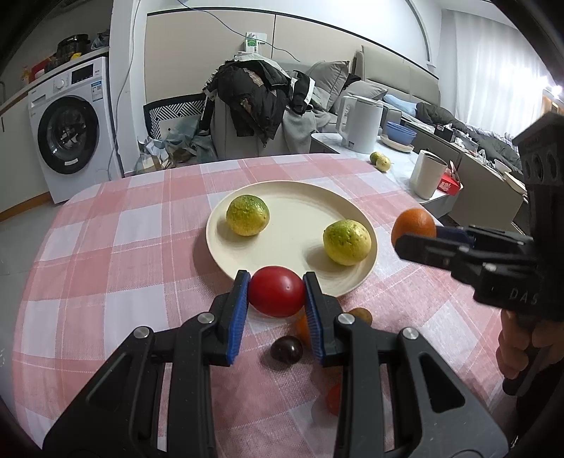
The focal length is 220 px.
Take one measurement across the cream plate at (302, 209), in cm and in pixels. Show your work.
Actual size: about 20.5 cm
Edge pixels: (207, 220), (377, 249)
Size in the image = sqrt((377 - 207)^2 + (249 - 220)^2) = 172 px
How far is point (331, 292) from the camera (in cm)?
20.3
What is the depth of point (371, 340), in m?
0.063
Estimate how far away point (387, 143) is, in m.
0.966
